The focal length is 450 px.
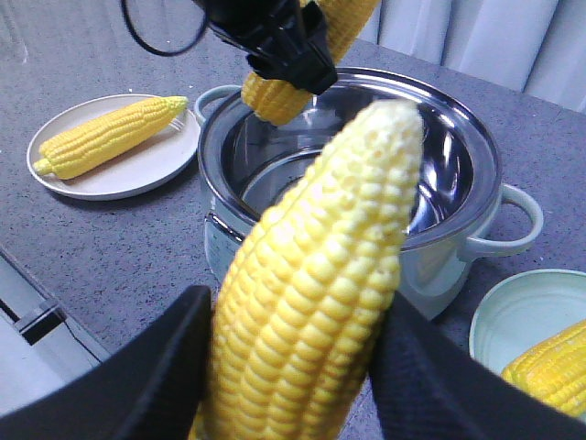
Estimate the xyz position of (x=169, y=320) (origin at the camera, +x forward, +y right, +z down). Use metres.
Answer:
(0.094, -0.026, 0.023)

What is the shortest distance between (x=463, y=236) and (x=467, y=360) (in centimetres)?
25.6

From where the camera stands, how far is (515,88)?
26.83 inches

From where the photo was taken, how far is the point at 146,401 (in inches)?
2.67

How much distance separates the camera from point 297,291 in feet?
0.307

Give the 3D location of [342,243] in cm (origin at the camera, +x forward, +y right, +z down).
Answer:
(9.3, 1.0, 0.7)

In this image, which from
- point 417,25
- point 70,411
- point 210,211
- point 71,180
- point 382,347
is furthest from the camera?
point 417,25

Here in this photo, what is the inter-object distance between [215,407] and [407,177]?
0.065 m

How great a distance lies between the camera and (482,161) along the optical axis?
1.178ft

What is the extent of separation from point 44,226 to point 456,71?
24.50 inches

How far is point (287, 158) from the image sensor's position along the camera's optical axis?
0.485 m

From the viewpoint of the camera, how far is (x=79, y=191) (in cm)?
50.9

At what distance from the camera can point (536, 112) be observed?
2.118 feet

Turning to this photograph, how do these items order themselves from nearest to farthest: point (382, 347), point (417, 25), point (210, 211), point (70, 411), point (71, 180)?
point (70, 411)
point (382, 347)
point (210, 211)
point (71, 180)
point (417, 25)

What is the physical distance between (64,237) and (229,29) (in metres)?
0.316

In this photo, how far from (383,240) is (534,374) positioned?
30.1cm

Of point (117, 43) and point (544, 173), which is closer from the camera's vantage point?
point (544, 173)

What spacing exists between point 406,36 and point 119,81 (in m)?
0.462

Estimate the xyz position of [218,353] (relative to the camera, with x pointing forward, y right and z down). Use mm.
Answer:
(100, -17, 32)

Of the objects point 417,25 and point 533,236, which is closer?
point 533,236

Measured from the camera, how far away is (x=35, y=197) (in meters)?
0.514

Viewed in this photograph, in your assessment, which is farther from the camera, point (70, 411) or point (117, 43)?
point (117, 43)

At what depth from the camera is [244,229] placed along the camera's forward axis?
0.315 meters
